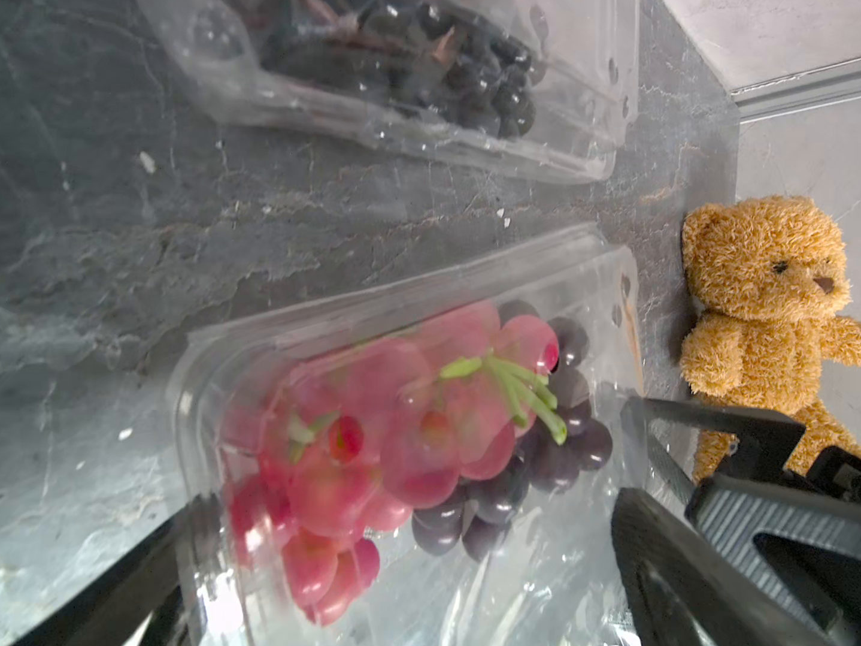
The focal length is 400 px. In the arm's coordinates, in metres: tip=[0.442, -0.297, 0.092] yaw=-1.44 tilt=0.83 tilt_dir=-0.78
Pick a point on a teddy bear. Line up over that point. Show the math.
Teddy bear: pixel (763, 250)
Going straight down, the gripper lands at: (293, 439)
Offset right in the picture ≈ 0.403 m
Offset up in the picture ≈ 0.085 m
Picture right, in the arm's axes = (cos(yaw), sin(yaw)) = (cos(-1.44), sin(-1.44)) = (0.130, -0.991)
Picture up, in the arm's axes = (-sin(yaw), cos(yaw)) = (0.991, 0.130)
Move = offset right × picture right + offset up × picture up = 0.403 × (0.130, -0.991) + 0.085 × (0.991, 0.130) = (0.137, -0.388) m
Target = tip + move = (0.442, -0.297) + (0.137, -0.388) = (0.579, -0.685) m
Distance to move = √(0.137² + (-0.388)²) = 0.411 m
Lined up before moving (within 0.02 m)? 0.411 ≥ 0.02, so no
